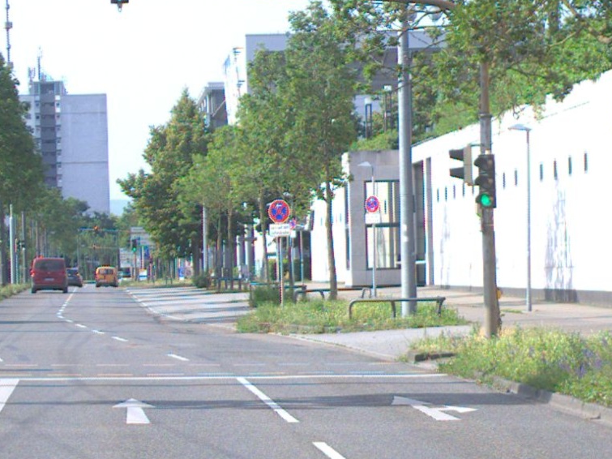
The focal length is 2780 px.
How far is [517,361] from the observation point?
35272mm

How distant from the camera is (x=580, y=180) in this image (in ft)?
253

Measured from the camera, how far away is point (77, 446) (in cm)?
2196

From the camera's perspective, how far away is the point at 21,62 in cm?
7484
